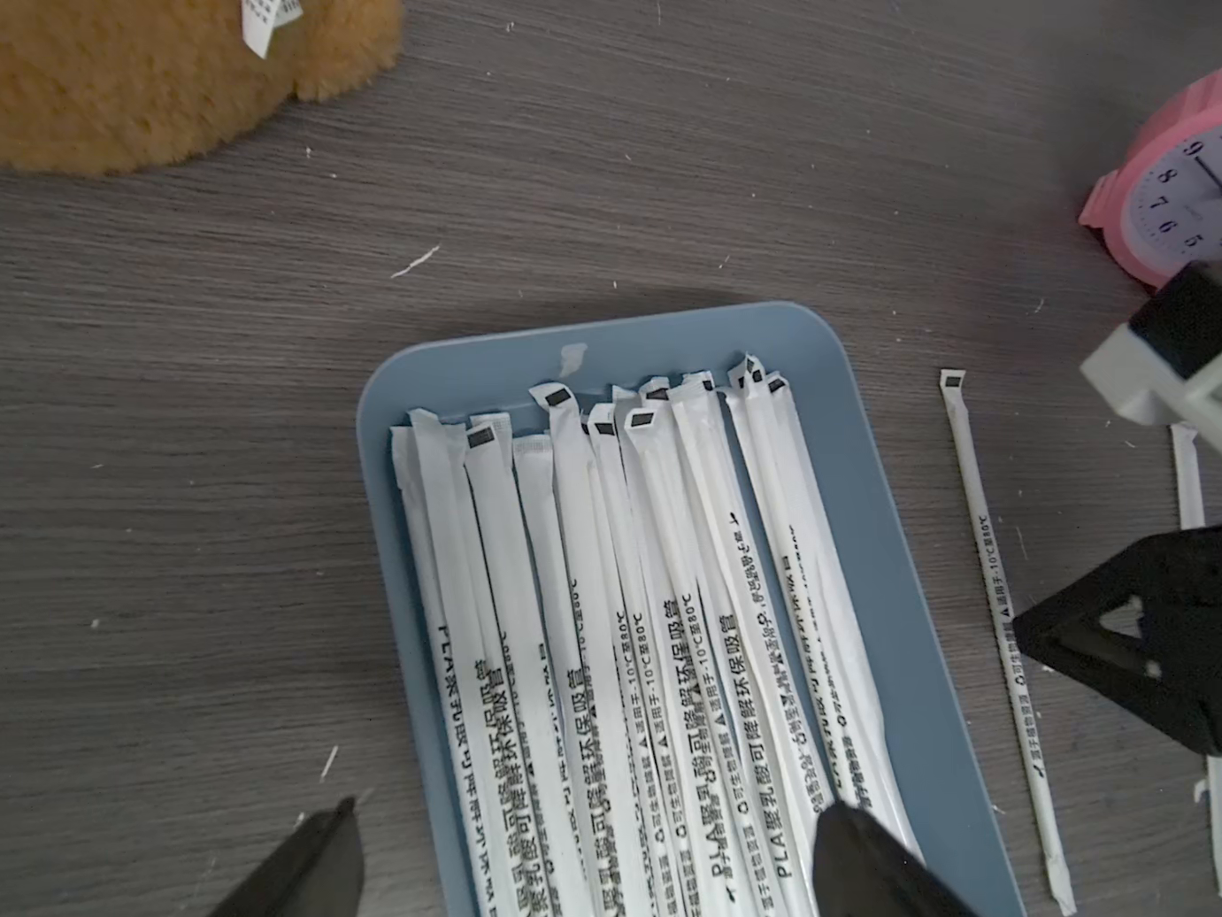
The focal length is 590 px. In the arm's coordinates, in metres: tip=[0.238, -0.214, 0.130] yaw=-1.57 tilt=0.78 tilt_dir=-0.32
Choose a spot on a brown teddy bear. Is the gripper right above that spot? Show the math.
Brown teddy bear: at (80, 86)
Going straight down, the gripper lands at: (471, 766)
Offset right in the image: about -0.129 m
Offset up in the image: about 0.184 m
Image right, in the arm's axes = (cos(yaw), sin(yaw)) = (cos(-1.57), sin(-1.57)) = (0.001, -1.000)
Image up, in the arm's axes = (-sin(yaw), cos(yaw)) = (1.000, 0.001)
Move = offset right * image right + offset up * image up = -0.129 * (0.001, -1.000) + 0.184 * (1.000, 0.001) = (0.184, 0.129) m
Goal = tip + move = (0.238, -0.214) + (0.184, 0.129) = (0.422, -0.085) m
Length of the move = sqrt(0.184^2 + 0.129^2) = 0.225 m
Lined up (within 0.02 m)? 0.225 >= 0.02, so no
